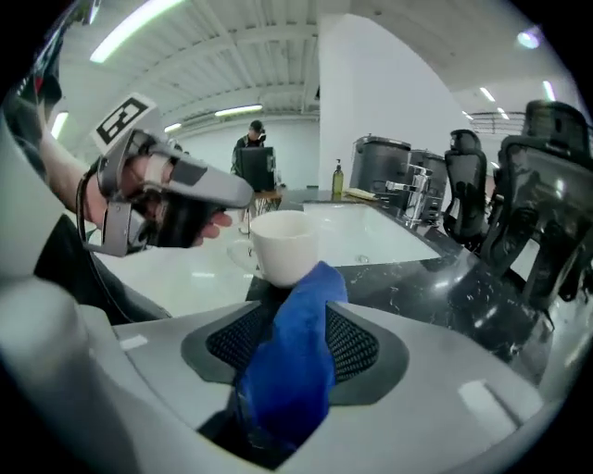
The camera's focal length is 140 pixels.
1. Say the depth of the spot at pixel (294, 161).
From where the picture was taken, the spot at pixel (294, 161) is about 402.4 centimetres away.
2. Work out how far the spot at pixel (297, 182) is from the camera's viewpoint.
In this image, the depth of the spot at pixel (297, 182) is roughly 435.6 centimetres.
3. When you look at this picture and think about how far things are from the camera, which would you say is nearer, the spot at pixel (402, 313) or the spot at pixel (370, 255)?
Of the spot at pixel (402, 313) and the spot at pixel (370, 255), the lower depth value goes to the spot at pixel (402, 313).
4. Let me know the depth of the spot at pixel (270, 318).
The depth at the spot at pixel (270, 318) is 13.6 centimetres.
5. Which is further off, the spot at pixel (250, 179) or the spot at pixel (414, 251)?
Comparing how far the spot at pixel (250, 179) and the spot at pixel (414, 251) are from the camera, the farther is the spot at pixel (250, 179).
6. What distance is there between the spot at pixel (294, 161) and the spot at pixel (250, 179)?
Going straight from the spot at pixel (294, 161) to the spot at pixel (250, 179) covers 305.2 centimetres.
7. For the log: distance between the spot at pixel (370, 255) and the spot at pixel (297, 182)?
The spot at pixel (370, 255) and the spot at pixel (297, 182) sit about 426.3 centimetres from each other.
